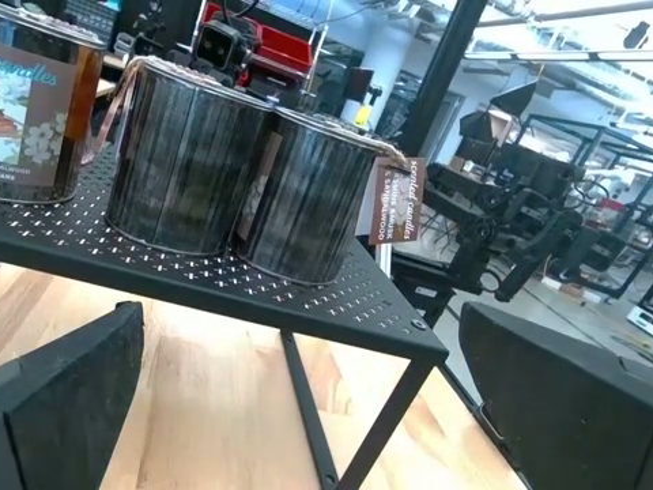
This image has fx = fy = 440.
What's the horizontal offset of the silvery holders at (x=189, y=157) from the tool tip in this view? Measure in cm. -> 5.2 cm left
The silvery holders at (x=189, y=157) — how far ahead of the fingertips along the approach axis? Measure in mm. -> 138 mm
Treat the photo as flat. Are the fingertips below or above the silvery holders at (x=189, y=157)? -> below
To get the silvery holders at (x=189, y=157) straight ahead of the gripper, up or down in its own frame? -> up
